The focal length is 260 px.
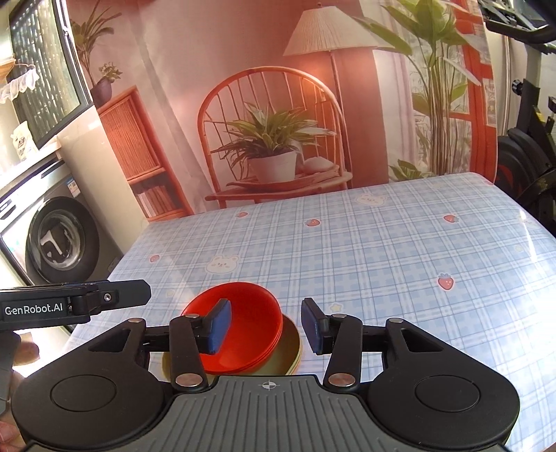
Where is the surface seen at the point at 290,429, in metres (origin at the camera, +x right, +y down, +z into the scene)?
(0.005, 0.037, 0.042)

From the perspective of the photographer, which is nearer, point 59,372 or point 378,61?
point 59,372

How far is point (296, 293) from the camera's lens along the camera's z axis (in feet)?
1.254

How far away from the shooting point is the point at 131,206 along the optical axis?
1.358 m

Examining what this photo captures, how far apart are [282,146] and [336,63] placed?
11.37 inches

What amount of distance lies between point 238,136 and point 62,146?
1247mm

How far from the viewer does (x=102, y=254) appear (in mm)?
1397

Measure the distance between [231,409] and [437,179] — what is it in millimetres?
667

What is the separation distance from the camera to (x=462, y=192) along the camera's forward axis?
0.449 m

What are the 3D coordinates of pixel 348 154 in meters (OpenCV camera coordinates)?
(0.240, -0.257, 0.704)

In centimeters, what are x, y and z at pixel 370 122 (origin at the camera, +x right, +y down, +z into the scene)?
(29.3, -33.5, 62.8)

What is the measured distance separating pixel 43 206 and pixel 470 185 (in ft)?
5.674

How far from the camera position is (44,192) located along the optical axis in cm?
100.8

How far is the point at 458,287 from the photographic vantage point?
29.0cm

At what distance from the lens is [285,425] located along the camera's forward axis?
0.141ft

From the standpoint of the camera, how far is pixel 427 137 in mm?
612

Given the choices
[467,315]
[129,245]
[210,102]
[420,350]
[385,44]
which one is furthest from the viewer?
[129,245]

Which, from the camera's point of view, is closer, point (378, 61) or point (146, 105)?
point (378, 61)

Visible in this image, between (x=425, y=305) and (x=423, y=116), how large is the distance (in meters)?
0.576

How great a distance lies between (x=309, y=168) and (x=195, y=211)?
1.413 ft

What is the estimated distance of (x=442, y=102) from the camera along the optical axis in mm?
527

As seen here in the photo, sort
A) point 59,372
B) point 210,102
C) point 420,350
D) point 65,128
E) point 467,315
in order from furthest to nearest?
point 65,128 → point 210,102 → point 467,315 → point 420,350 → point 59,372
